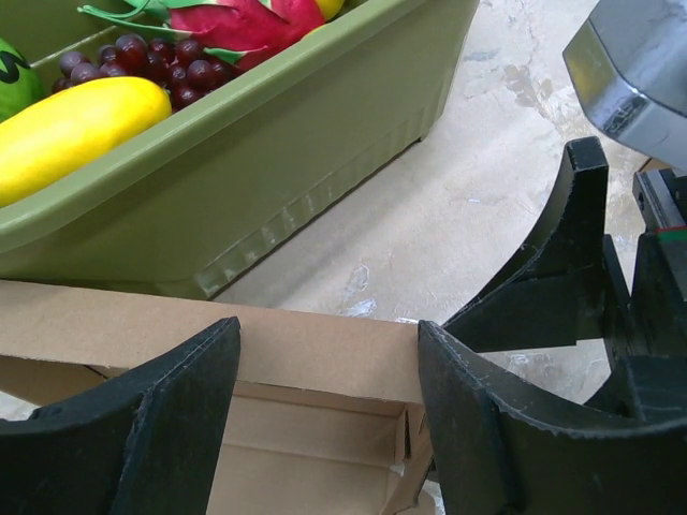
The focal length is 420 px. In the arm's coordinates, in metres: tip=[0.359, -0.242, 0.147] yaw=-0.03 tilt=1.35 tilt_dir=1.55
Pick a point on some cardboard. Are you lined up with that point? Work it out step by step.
Cardboard: at (325, 413)
Spot straight below the gripper: (328, 335)
Error right in the image ≈ -0.014 m
Error up in the image ≈ -0.006 m
Image right, in the arm's axes = (cos(yaw), sin(yaw)) = (cos(-0.03), sin(-0.03)) = (1.000, -0.030)
Image up, in the arm's axes = (-sin(yaw), cos(yaw)) = (0.030, 1.000)
Move = error right * image right + error up * image up = -0.014 * (1.000, -0.030) + (-0.006) * (0.030, 1.000) = (-0.014, -0.006) m
Target = tip + move = (0.359, -0.242) + (-0.014, -0.006) = (0.345, -0.248) m
Distance to move = sqrt((-0.014)^2 + (-0.006)^2) = 0.015 m
Lined up (within 0.02 m)? 0.015 < 0.02, so yes
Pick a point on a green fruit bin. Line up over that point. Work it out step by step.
Green fruit bin: at (175, 211)
Spot straight below the gripper: (328, 335)
Error right in the image ≈ -0.073 m
Error up in the image ≈ 0.063 m
Image right, in the arm's axes = (cos(yaw), sin(yaw)) = (cos(-0.03), sin(-0.03)) = (1.000, -0.030)
Image up, in the arm's axes = (-sin(yaw), cos(yaw)) = (0.030, 1.000)
Move = error right * image right + error up * image up = -0.073 * (1.000, -0.030) + 0.063 * (0.030, 1.000) = (-0.071, 0.065) m
Target = tip + move = (0.359, -0.242) + (-0.071, 0.065) = (0.288, -0.177) m
Distance to move = sqrt((-0.071)^2 + 0.065^2) = 0.096 m
Lined up before moving (within 0.02 m)? 0.096 >= 0.02, so no
